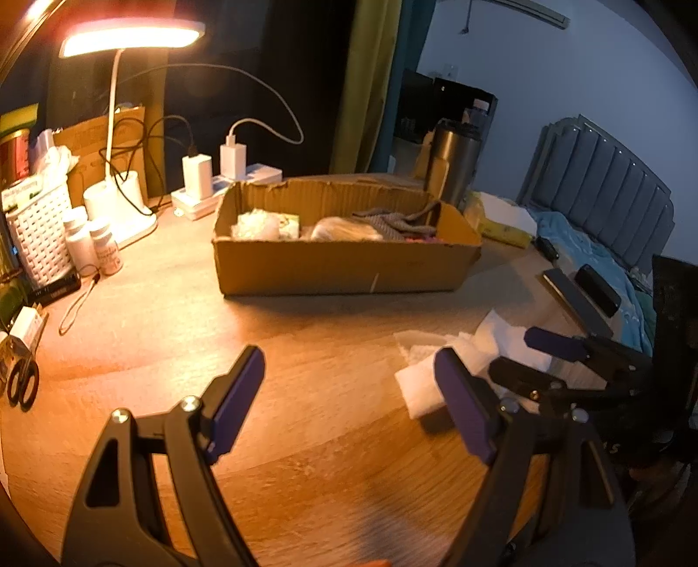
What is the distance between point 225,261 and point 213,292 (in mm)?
55

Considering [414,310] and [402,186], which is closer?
[414,310]

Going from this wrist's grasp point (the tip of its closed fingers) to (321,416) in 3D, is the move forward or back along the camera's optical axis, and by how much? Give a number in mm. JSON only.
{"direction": "forward", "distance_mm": 37}

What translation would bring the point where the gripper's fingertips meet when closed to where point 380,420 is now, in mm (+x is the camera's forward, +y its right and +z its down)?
(41, 24, 64)

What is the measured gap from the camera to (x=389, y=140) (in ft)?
3.35

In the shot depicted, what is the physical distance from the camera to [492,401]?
7.3cm

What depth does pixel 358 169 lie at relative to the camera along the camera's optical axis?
1.02 metres

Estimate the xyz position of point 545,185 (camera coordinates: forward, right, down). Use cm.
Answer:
(151.8, 150.5, -73.2)

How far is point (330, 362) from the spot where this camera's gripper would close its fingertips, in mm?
79

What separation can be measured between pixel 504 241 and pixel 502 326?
0.753 ft

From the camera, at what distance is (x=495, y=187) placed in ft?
5.87

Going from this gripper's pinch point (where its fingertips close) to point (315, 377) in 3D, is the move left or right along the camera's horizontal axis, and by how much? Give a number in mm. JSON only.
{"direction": "left", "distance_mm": 23}

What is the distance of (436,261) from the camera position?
0.25 metres

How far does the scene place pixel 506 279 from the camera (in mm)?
331

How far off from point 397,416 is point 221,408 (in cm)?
14.1

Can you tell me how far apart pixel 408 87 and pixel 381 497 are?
171.1 centimetres

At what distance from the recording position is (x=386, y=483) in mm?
135

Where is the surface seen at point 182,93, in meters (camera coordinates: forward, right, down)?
(0.389, -0.358, -0.412)

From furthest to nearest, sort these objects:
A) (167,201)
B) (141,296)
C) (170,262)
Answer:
(167,201) > (170,262) > (141,296)

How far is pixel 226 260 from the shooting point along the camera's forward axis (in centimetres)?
19.9

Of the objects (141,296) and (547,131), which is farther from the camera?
(547,131)

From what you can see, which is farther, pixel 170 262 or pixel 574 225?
pixel 574 225

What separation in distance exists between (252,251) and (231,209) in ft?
0.35

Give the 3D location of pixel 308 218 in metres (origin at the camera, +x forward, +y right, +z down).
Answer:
(0.321, -0.047, -0.078)

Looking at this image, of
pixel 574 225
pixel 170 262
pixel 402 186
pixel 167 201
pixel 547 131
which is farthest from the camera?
pixel 574 225

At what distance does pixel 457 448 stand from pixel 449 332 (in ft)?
0.38

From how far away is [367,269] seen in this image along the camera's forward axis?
9.31 inches
